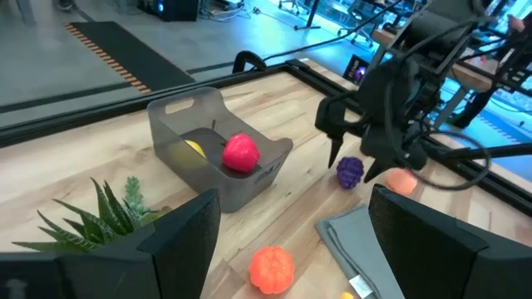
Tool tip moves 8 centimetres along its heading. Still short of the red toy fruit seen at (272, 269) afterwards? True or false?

True.

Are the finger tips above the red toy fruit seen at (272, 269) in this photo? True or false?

True.

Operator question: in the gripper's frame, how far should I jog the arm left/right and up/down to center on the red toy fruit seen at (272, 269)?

Left: 0.7 centimetres and down: 16.9 centimetres.

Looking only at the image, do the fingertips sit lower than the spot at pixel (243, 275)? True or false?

False.

